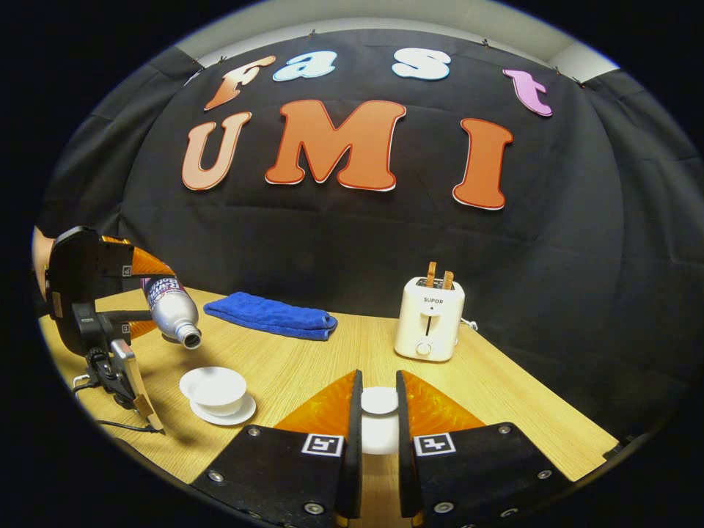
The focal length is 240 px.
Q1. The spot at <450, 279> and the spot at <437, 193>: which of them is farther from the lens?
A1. I think the spot at <437, 193>.

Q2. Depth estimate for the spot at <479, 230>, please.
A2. The depth is 21.1 inches.

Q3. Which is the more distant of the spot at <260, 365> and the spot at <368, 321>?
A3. the spot at <368, 321>

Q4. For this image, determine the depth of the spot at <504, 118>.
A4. I'd estimate 17.4 inches.

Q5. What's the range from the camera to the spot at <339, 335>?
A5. That's 21.1 inches.

